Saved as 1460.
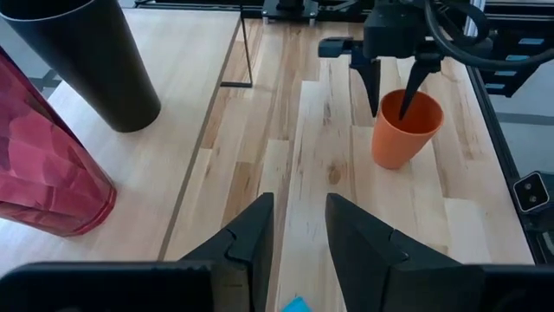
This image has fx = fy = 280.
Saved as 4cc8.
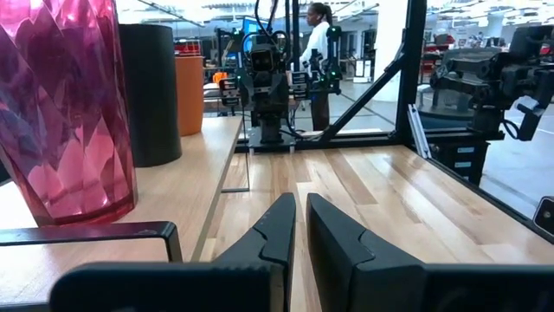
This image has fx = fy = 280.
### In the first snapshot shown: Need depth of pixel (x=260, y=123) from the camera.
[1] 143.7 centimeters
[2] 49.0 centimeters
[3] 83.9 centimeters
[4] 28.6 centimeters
[2]

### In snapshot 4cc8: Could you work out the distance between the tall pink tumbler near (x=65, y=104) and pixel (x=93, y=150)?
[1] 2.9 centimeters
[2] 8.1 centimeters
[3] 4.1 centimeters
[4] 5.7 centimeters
[1]

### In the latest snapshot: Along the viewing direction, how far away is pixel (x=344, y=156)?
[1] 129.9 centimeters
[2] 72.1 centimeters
[2]

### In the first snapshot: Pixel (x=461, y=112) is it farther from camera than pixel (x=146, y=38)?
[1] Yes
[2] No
[1]

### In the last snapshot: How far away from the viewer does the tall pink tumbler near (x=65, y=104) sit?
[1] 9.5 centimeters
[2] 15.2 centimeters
[2]

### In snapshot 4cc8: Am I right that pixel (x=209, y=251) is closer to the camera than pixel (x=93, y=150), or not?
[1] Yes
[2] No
[2]

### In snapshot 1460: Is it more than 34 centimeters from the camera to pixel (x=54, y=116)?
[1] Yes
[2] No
[2]

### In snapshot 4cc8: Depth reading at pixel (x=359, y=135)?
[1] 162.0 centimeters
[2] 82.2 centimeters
[2]

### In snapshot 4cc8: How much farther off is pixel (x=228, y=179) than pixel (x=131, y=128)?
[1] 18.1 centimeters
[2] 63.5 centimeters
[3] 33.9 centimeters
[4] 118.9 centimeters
[3]

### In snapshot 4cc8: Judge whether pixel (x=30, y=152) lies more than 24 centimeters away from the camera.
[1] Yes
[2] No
[2]

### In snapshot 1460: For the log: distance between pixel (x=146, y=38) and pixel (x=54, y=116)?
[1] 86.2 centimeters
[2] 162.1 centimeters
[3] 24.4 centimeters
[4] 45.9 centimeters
[3]

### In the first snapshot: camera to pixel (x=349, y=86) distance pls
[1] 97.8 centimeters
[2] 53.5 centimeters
[2]

